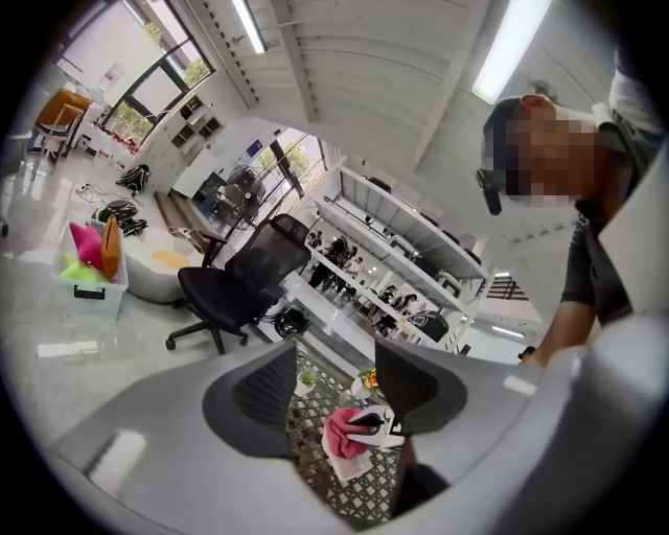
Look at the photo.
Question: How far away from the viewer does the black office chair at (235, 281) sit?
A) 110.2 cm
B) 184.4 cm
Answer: A

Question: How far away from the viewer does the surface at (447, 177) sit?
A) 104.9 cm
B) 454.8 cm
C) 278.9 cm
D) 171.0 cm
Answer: D

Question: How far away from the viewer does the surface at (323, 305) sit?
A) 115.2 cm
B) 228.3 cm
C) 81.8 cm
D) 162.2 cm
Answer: D

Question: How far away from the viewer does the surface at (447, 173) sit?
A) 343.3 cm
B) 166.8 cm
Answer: B

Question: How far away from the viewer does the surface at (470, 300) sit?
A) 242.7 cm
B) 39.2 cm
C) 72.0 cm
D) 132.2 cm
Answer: D

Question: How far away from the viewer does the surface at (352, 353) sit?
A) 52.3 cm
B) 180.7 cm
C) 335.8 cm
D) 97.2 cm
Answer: B

